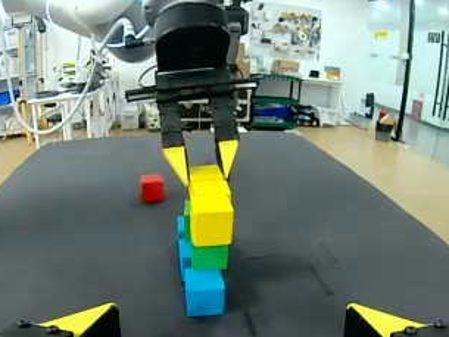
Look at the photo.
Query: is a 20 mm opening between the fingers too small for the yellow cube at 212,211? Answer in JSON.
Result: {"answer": true}
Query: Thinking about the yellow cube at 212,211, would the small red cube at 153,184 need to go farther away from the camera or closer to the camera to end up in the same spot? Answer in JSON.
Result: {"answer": "closer"}
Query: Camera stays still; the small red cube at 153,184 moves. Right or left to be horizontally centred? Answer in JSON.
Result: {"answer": "right"}
